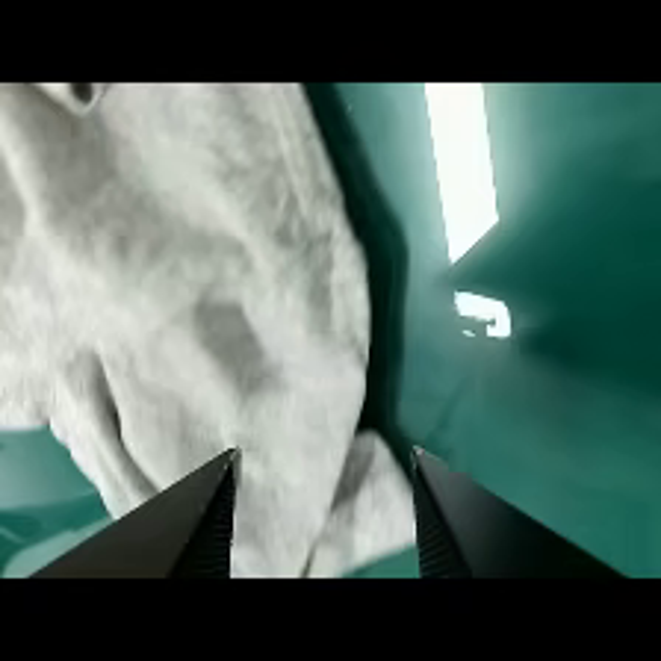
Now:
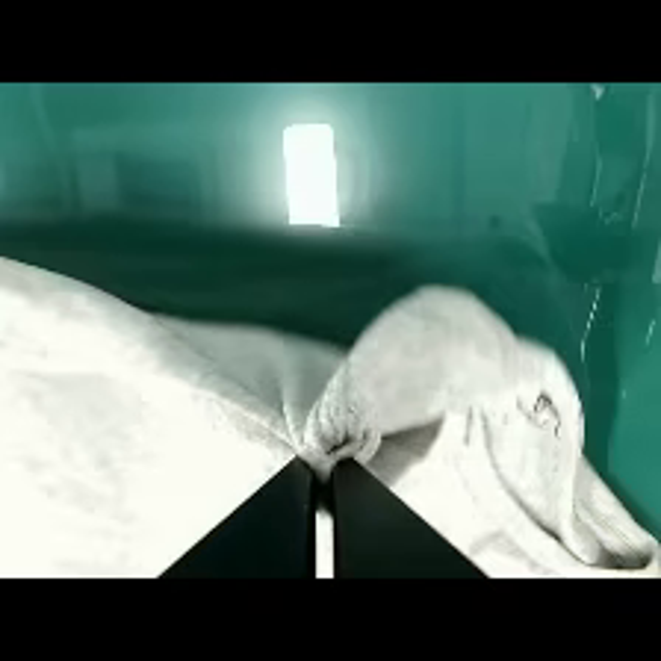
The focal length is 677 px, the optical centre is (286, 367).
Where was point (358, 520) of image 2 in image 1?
on the gripper
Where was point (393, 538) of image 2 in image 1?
on the gripper
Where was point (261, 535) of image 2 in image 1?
on the gripper
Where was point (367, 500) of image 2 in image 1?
on the gripper
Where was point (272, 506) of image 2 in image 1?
on the gripper
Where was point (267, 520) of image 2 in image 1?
on the gripper
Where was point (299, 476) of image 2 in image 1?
on the gripper
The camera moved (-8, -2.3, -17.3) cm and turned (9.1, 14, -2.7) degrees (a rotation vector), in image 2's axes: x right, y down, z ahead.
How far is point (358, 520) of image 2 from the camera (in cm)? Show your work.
Same point in image 1: it moves with the camera, so can't triangulate
Depth: about 12.8 cm
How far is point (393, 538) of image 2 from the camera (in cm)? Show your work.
Same point in image 1: it moves with the camera, so can't triangulate
Depth: about 11.8 cm
